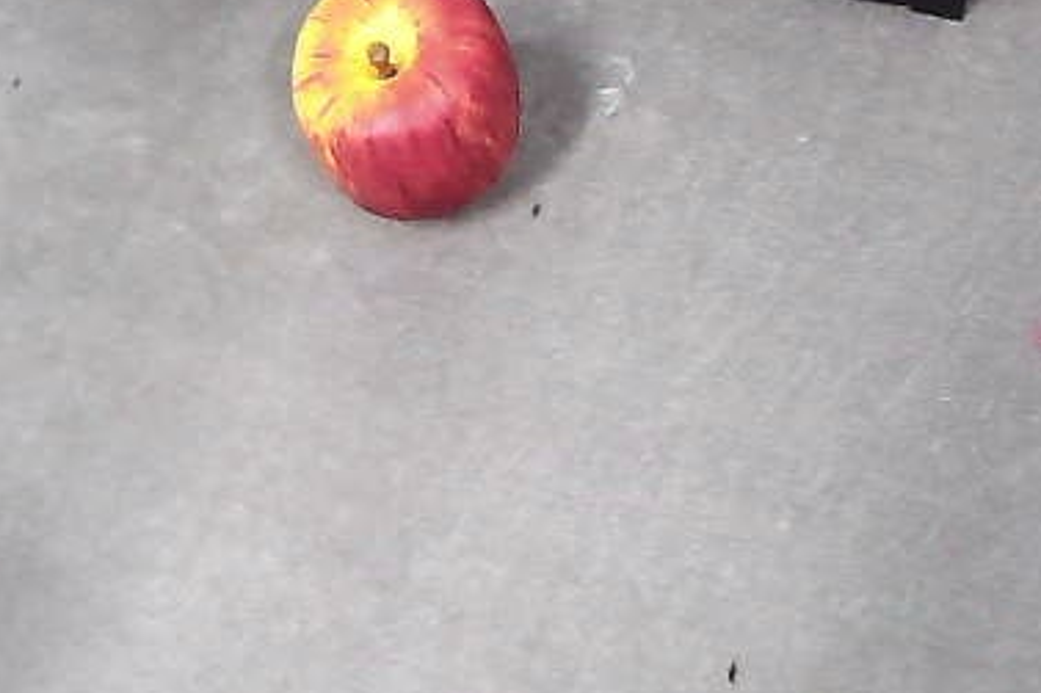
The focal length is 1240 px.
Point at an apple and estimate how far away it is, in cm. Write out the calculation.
Position in the image: (404, 78)
Edge pixels: (294, 92), (517, 92)
Span in pixels = 517 − 294 = 223 px
Actual span ≈ 6.9 cm
Depth = focal length × actual span ÷ span in pixels = 1240 × 6.9 ÷ 223 = 38.4 cm
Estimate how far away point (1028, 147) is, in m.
0.382
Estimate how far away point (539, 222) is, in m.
0.414
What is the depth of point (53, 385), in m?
0.436
